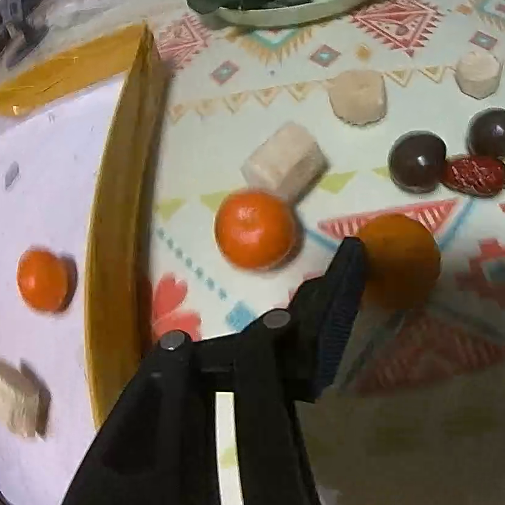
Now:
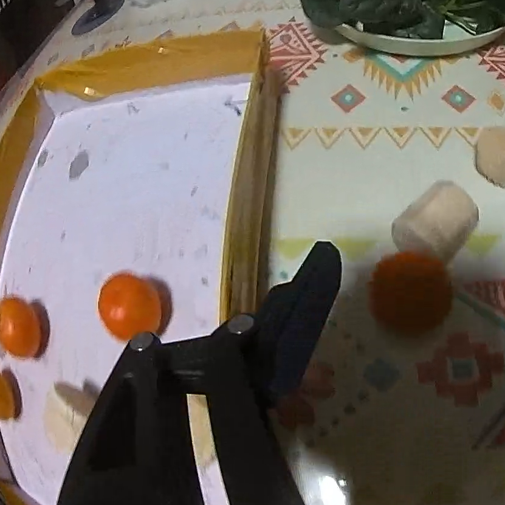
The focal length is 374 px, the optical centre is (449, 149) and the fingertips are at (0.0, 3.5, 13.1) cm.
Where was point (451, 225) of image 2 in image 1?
[289, 162]
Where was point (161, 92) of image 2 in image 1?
[73, 98]
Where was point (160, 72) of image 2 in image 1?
[70, 80]
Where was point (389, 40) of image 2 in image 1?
[259, 13]
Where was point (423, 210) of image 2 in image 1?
[261, 151]
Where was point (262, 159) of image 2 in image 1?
[142, 137]
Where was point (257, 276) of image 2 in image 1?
[134, 238]
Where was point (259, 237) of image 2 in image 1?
[137, 205]
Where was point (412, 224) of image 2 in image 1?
[256, 168]
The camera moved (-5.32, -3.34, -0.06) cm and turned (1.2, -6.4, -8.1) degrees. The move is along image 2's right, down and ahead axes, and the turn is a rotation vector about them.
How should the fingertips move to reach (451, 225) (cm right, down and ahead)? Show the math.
In image 1: (289, 162)
Lens distortion: too large to triangulate
Depth by eye: about 15.7 cm
Right of the camera = (x - centre x) * depth / focal length = (451 - 449) * 15.7 / 374 = 0.1 cm
Down from the camera = (y - centre y) * depth / focal length = (225 - 149) * 15.7 / 374 = 3.2 cm
From the fingertips = (right, down, depth) - fingertips = (0.1, 3.2, 15.7) - (0.0, 3.5, 13.1) = (0.1, -0.3, 2.6) cm
Between the fingers? no
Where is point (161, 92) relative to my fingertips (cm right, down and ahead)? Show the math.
In image 1: (73, 98)
Lens distortion: too large to triangulate
Depth by eye: about 20.5 cm
Right of the camera: about -20.5 cm
Down from the camera: about -4.0 cm
From the fingertips = (right, down, depth) - fingertips = (-20.5, -4.0, 20.5) - (0.0, 3.5, 13.1) = (-20.5, -7.5, 7.4) cm
Between the fingers? no
